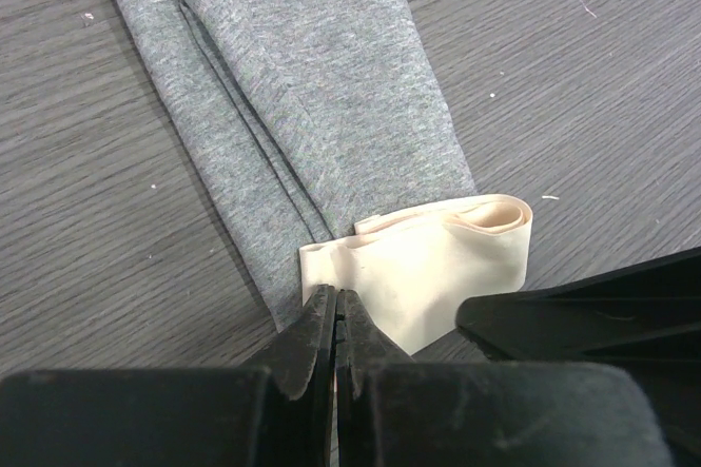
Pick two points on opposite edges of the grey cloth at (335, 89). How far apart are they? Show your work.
Real size ≈ 8.8 cm
Opposite edges: (192, 160), (422, 47)
Size in pixels = sqrt((422 - 192)^2 + (160 - 47)^2) = 256 px
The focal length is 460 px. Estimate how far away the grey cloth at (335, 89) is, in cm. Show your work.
Distance = focal length * real size / size in pixels = 460 * 8.8 / 256 = 15.8 cm
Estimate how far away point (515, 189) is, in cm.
18.6
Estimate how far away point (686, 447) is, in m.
0.081
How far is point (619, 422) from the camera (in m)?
0.032
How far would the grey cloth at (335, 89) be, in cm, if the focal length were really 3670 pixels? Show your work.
Distance = focal length * real size / size in pixels = 3670 * 8.8 / 256 = 126.2 cm
